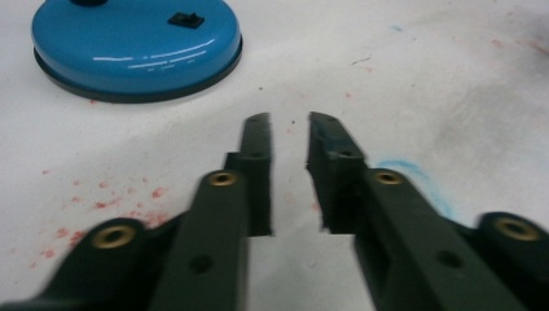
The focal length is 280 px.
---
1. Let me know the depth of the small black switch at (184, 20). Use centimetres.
around 19.7cm
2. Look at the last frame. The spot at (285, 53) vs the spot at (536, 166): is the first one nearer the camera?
no
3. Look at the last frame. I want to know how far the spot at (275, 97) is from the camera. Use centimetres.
around 19.4cm
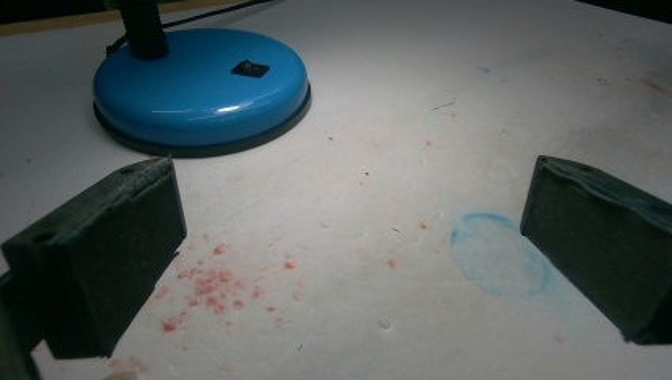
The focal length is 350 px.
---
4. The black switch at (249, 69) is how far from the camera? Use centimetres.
around 22.7cm
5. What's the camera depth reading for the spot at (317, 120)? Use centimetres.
around 23.5cm
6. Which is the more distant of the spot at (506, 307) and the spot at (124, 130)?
the spot at (124, 130)
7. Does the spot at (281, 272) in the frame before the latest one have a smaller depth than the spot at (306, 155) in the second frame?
yes
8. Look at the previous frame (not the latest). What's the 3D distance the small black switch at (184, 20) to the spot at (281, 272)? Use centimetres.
around 17.7cm
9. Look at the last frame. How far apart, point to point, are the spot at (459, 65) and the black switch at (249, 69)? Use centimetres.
around 19.2cm
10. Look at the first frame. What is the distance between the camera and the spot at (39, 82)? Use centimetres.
around 17.9cm
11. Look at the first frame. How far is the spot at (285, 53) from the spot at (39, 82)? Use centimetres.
around 17.2cm
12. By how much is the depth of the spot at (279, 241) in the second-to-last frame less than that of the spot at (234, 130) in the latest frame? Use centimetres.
7.0cm
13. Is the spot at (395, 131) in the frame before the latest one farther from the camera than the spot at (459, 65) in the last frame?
no
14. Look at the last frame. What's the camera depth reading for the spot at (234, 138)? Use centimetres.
around 20.1cm
